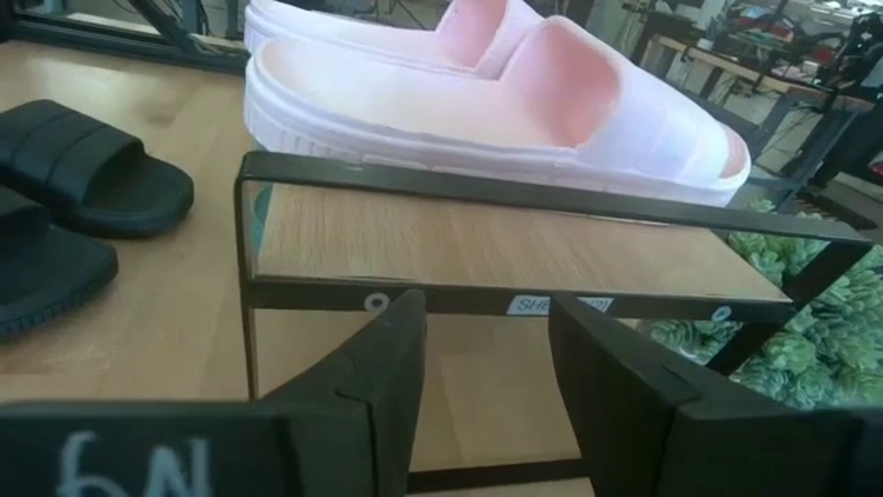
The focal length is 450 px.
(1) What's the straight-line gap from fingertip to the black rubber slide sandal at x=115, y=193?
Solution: 32.9 cm in a straight line.
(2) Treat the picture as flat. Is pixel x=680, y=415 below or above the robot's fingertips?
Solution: In the picture, pixel x=680, y=415 is below the robot's fingertips.
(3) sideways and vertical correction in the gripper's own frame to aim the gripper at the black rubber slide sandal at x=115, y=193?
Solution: Move 24.6 cm to the left and 2.1 cm down.
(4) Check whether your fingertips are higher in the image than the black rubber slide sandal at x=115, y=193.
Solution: No.
